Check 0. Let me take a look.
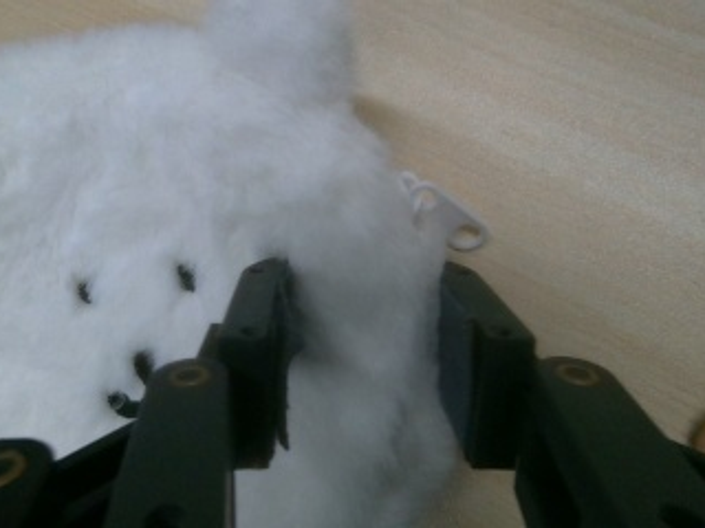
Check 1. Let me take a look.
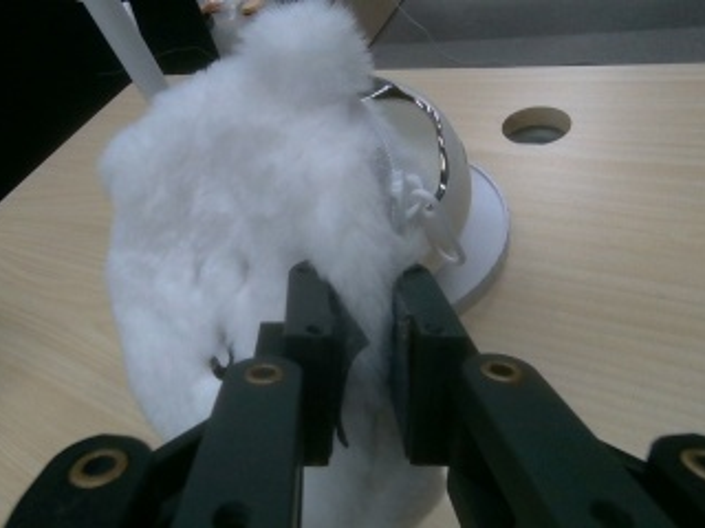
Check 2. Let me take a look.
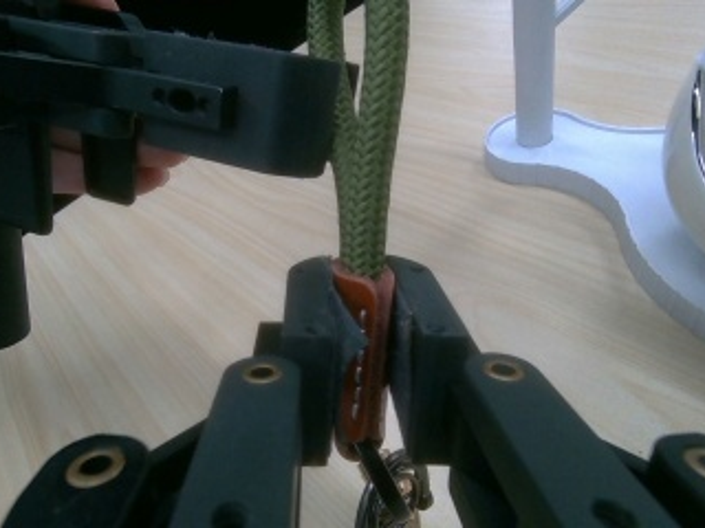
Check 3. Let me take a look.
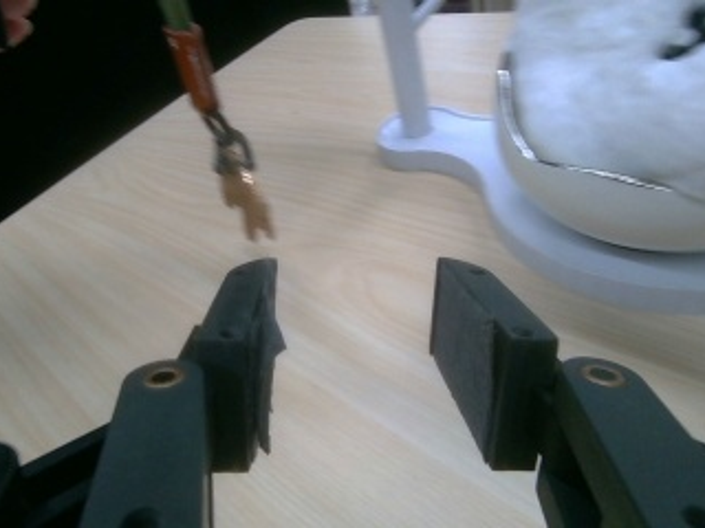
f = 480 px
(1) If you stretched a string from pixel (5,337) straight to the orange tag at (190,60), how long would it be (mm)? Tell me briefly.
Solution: 243 mm
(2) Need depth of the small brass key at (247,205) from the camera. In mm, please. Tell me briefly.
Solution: Around 248 mm.
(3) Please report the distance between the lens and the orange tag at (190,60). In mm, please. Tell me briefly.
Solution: 196 mm.
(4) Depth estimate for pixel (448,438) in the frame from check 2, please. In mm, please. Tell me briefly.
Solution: About 79 mm.
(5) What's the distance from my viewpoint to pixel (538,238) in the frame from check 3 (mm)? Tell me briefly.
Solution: 238 mm, roughly.
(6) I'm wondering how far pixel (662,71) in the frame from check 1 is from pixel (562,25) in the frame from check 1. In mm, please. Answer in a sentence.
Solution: My estimate is 1483 mm.
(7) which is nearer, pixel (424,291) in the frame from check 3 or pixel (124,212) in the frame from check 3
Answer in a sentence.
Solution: Pixel (424,291) in the frame from check 3 sits closer.
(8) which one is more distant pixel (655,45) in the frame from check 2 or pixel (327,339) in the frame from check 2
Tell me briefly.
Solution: Pixel (655,45) in the frame from check 2.
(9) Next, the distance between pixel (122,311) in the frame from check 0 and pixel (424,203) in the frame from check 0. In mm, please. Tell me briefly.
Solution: 72 mm
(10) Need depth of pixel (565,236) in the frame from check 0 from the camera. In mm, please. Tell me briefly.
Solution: 106 mm.
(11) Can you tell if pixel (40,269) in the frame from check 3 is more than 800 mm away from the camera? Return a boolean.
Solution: false
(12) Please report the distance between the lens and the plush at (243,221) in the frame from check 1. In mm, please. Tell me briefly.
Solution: Around 118 mm.
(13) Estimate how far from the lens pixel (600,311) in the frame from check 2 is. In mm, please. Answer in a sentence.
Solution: That's 225 mm.
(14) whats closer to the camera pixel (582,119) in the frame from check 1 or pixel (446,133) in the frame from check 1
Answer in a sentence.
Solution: Pixel (446,133) in the frame from check 1 is closer to the camera.
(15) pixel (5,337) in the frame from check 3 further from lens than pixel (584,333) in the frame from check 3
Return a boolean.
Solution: true
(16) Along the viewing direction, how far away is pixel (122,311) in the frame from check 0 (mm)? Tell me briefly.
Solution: About 106 mm.
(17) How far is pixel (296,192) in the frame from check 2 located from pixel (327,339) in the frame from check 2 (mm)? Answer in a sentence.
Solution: It's about 285 mm.
